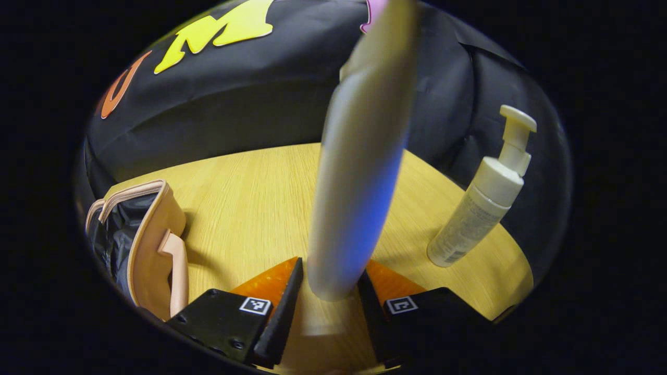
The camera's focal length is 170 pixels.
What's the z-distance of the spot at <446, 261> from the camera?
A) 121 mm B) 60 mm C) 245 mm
A) 121 mm
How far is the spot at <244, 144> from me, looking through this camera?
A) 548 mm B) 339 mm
B) 339 mm
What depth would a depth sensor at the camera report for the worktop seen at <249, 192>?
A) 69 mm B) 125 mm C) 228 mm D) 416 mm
C) 228 mm
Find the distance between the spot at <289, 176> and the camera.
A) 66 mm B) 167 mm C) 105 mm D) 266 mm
D) 266 mm
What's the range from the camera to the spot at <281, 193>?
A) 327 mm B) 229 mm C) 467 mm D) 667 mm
B) 229 mm
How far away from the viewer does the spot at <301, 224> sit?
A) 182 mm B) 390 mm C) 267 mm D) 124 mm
A) 182 mm
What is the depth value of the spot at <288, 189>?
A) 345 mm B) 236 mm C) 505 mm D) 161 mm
B) 236 mm
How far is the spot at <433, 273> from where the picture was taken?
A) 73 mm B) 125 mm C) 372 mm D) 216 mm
B) 125 mm
